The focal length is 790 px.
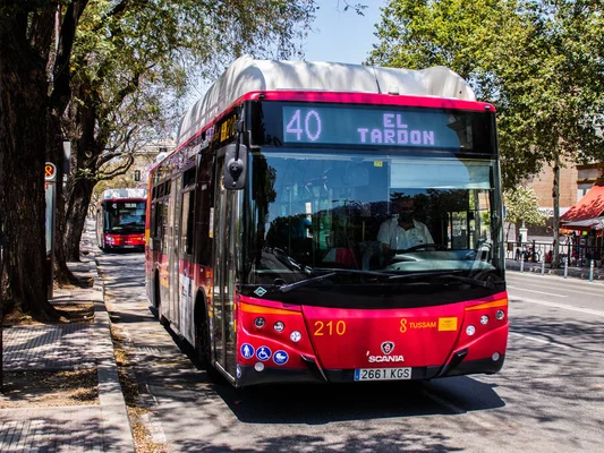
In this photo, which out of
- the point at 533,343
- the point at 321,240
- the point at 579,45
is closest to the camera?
the point at 321,240

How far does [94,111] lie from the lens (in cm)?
2513

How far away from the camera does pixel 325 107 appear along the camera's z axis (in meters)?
7.13

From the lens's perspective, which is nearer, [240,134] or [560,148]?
[240,134]

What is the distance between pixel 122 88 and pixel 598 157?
1888 cm

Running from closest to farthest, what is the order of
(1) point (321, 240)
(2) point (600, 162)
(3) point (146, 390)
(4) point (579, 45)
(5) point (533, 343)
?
1. (1) point (321, 240)
2. (3) point (146, 390)
3. (5) point (533, 343)
4. (4) point (579, 45)
5. (2) point (600, 162)

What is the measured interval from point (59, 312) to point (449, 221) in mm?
8719

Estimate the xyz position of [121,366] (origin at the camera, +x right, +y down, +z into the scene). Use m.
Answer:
(-2.31, 1.80, 10.11)

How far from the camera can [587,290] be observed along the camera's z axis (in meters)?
24.6

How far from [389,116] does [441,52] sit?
35.4 m

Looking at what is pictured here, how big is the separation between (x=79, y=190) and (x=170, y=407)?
24.1 metres

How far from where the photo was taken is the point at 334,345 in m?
6.79

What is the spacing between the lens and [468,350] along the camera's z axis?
7156 mm

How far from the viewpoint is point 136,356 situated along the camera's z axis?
36.4 ft

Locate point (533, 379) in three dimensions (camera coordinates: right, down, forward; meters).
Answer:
(2.66, 1.77, 9.02)

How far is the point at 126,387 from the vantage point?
28.6 feet

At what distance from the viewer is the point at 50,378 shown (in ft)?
27.6

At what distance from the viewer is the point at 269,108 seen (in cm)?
698

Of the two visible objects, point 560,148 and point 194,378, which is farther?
point 560,148

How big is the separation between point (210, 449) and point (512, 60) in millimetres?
28927

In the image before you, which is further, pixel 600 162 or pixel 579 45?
pixel 600 162

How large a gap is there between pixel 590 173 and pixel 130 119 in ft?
84.4

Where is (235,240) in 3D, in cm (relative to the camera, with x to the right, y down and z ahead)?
(-59, 12, 692)
